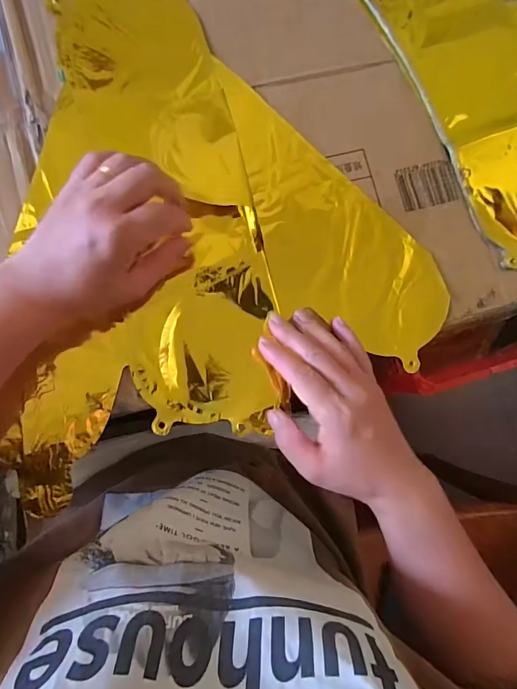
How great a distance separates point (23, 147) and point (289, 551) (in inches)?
15.82

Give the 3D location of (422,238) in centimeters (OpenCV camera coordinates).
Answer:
(14.6, -9.5, 37.1)

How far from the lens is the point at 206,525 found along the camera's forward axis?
12.62 inches

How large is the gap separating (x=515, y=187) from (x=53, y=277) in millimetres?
400

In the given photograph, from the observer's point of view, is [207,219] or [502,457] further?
[502,457]

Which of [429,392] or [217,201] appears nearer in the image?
[217,201]

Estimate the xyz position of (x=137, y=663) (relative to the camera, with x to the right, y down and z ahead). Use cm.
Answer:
(-5.6, 14.6, 17.4)

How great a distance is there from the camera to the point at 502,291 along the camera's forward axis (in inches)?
14.80

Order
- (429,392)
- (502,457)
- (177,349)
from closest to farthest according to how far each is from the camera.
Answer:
(177,349) → (429,392) → (502,457)

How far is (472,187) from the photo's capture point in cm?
37.8

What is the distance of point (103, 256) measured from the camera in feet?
0.80

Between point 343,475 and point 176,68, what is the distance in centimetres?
36.2

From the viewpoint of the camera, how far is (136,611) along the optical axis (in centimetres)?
19.5

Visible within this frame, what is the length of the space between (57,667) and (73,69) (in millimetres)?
418

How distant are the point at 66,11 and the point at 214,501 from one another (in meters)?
0.45

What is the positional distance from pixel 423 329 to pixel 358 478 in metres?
0.15

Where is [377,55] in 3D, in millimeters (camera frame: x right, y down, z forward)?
(110, -270, 385)

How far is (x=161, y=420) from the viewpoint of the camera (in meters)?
0.31

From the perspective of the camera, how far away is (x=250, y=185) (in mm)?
341

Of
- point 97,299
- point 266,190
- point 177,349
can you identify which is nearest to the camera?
point 97,299

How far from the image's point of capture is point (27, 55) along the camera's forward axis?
32.8cm

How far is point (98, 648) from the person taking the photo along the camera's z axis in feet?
0.57
